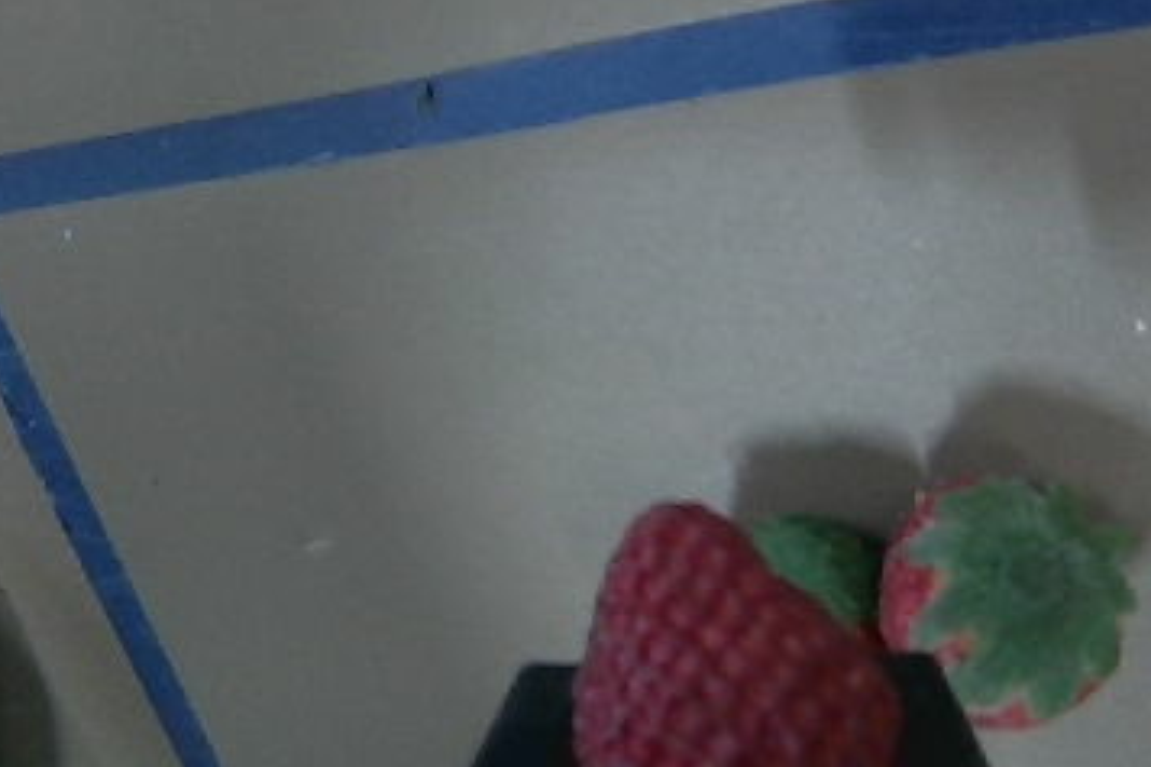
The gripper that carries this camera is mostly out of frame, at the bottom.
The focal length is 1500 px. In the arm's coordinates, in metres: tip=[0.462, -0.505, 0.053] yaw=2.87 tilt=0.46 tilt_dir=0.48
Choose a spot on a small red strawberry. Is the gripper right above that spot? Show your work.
Small red strawberry: at (738, 726)
Spot straight below the gripper: (832, 455)
Offset right in the image ≈ 0.009 m, after correcting for the viewing angle (in raw pixels, the point is left of the landing spot)
Offset up in the image ≈ 0.025 m, after correcting for the viewing angle (in raw pixels, the point is below the landing spot)
Image right, in the arm's axes = (cos(yaw), sin(yaw)) = (cos(2.87), sin(2.87)) = (-0.963, 0.268)
Image up, in the arm's axes = (-sin(yaw), cos(yaw)) = (-0.268, -0.963)
Move = offset right * image right + offset up * image up = 0.009 * (-0.963, 0.268) + 0.025 * (-0.268, -0.963) = (-0.015, -0.022) m
Target = tip + move = (0.462, -0.505) + (-0.015, -0.022) = (0.447, -0.527) m
Distance to move = sqrt((-0.015)^2 + (-0.022)^2) = 0.027 m
Lined up (within 0.02 m)? 0.027 >= 0.02, so no
